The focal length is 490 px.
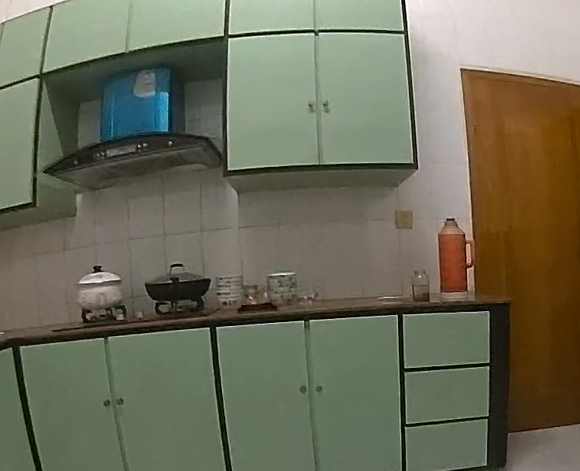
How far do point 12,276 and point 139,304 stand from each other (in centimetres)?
83.9

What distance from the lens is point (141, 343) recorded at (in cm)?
186.2

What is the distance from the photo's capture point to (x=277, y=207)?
2.424 m

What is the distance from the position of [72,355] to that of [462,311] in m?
1.633

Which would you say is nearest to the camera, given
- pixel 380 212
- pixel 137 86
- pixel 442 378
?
pixel 442 378

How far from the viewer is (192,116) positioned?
248.8 cm

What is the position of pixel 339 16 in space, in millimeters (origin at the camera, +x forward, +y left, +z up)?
(2023, -180, 1001)

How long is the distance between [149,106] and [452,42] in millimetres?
1621

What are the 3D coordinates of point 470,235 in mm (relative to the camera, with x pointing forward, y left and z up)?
(2390, -921, 23)

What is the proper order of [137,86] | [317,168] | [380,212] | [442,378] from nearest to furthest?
[442,378] < [317,168] < [137,86] < [380,212]

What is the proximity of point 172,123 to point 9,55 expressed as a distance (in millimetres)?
1017

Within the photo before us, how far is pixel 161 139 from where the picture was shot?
1998mm

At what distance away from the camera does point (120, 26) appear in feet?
6.769

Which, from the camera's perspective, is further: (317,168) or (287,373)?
(317,168)

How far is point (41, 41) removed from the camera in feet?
6.839

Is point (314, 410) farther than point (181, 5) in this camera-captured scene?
No

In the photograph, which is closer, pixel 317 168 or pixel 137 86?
pixel 317 168

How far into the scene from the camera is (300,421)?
1.817m

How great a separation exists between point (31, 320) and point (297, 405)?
1.625 meters

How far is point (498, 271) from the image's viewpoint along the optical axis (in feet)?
7.782

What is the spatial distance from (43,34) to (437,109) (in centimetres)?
207.3

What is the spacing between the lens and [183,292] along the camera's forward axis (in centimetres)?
209.2

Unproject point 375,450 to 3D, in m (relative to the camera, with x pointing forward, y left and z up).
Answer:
(1.797, -0.340, -0.869)
